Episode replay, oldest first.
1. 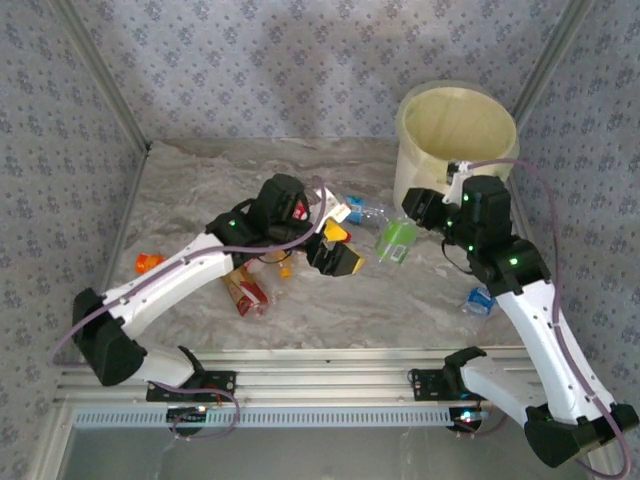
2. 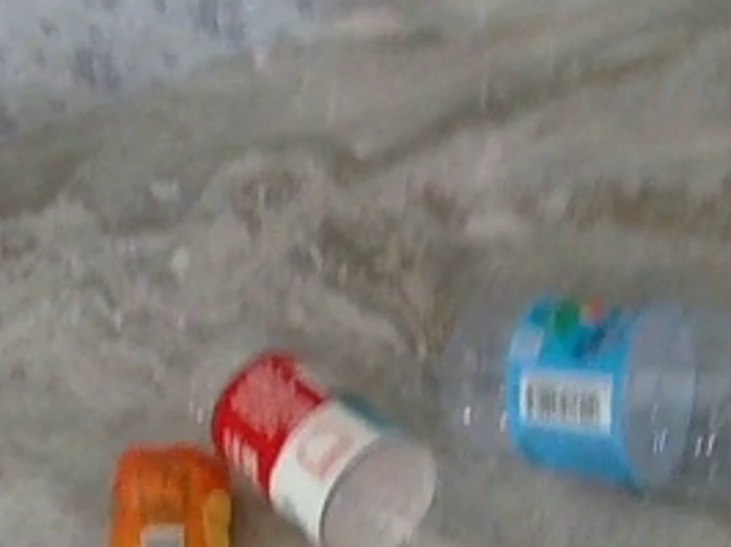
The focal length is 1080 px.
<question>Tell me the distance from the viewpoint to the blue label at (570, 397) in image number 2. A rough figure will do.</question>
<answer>approx. 40 cm</answer>
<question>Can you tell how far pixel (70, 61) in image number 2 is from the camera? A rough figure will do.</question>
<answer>approx. 77 cm</answer>
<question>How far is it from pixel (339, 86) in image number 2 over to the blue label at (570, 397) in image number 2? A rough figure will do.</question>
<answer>approx. 33 cm</answer>
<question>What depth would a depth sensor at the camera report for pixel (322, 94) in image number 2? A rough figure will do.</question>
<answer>approx. 68 cm</answer>
